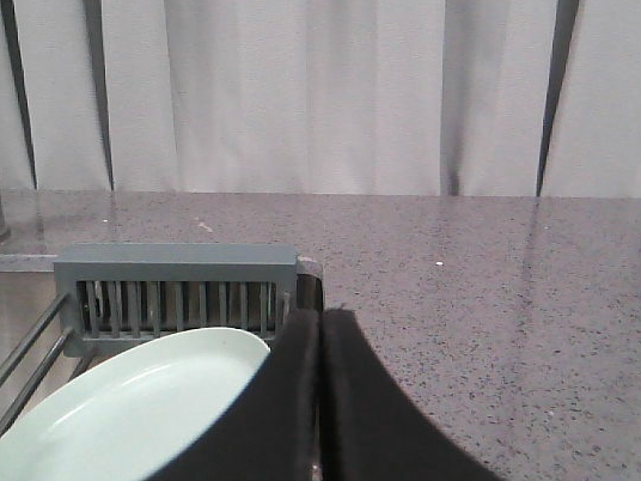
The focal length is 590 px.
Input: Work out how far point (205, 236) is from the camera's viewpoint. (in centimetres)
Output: Somewhere near 53.9 centimetres.
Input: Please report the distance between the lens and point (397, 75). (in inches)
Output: That's 24.8 inches.
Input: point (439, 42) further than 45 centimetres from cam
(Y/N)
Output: Y.
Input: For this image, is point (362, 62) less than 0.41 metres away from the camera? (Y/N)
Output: N.
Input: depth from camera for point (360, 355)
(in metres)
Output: Approximately 0.095 metres.
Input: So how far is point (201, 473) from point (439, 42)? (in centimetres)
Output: Estimated: 62.0 centimetres.
